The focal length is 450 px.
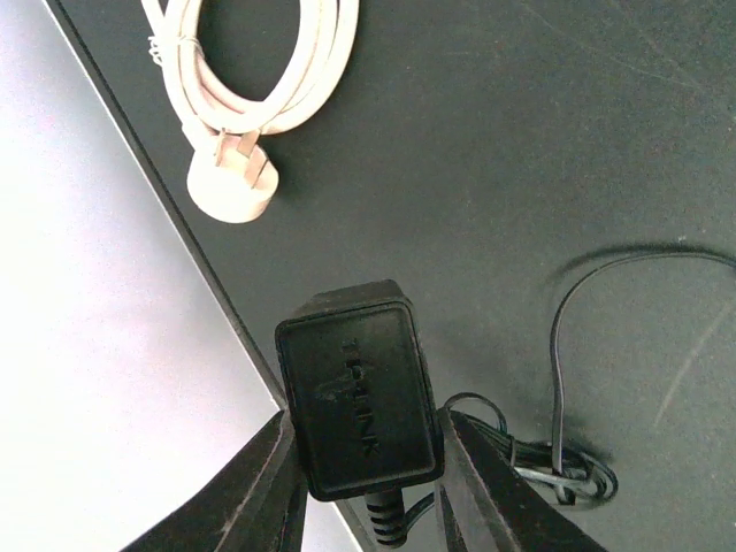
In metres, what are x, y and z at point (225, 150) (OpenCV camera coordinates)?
(-0.062, -0.056, 0.196)

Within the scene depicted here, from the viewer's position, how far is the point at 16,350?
24.1 cm

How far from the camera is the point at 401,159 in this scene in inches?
7.08

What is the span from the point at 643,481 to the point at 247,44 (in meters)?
0.242

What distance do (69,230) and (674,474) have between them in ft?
1.124

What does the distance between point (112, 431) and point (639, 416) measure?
10.37 inches

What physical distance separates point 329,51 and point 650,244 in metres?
0.133

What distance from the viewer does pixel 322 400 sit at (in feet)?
0.270

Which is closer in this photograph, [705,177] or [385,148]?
[705,177]

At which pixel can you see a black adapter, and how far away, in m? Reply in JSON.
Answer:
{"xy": [358, 396], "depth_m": 0.082}

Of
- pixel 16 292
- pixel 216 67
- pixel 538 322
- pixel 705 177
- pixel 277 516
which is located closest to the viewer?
pixel 277 516

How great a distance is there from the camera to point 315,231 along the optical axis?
21.3 cm

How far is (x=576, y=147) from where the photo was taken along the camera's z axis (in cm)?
14.6

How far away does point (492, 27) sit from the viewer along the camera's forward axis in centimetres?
14.9

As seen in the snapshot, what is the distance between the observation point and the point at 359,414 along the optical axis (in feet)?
0.269

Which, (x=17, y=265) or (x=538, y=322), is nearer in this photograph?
(x=538, y=322)

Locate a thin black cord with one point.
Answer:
[559, 380]

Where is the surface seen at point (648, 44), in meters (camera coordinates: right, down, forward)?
(0.081, -0.068, 0.129)

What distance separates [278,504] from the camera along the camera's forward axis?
7.6 cm
